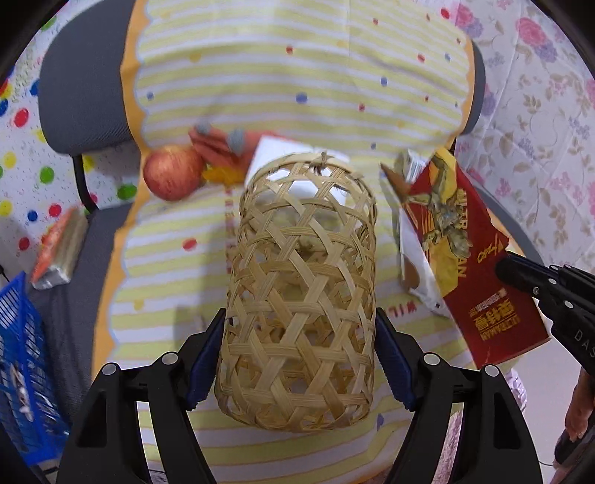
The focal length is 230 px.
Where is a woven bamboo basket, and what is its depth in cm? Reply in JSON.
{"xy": [296, 367], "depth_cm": 7.2}
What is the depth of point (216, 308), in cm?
16.5
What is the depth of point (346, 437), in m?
0.111
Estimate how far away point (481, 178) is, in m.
0.510
